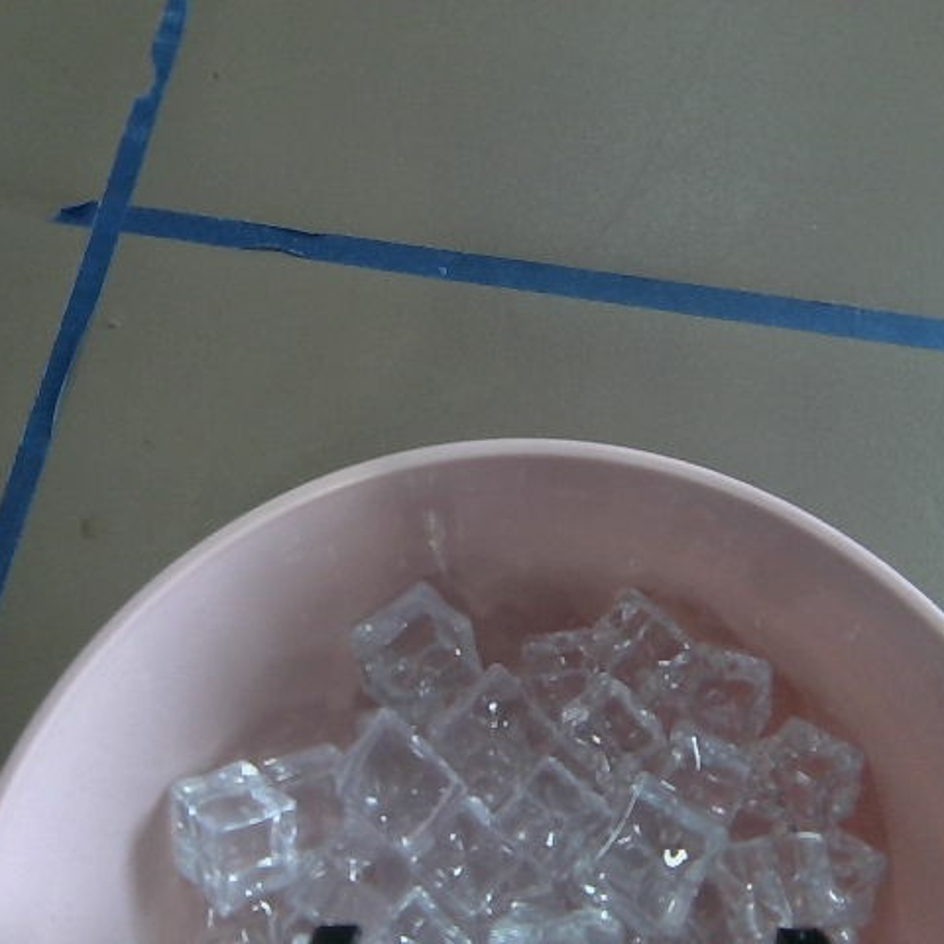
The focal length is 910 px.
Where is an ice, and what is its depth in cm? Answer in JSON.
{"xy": [413, 648], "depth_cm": 22.0}
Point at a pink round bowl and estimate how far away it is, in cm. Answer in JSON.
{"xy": [225, 663], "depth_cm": 19.9}
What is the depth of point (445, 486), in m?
0.180
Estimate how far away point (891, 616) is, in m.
0.167
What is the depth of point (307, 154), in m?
0.302
